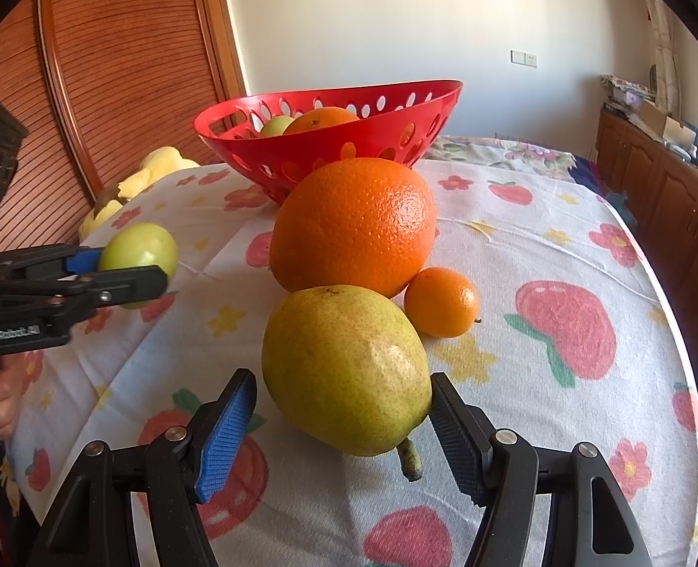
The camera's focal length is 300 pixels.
Question: Does the photo show a pear? Answer yes or no.
Answer: Yes.

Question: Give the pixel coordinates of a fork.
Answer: Not visible.

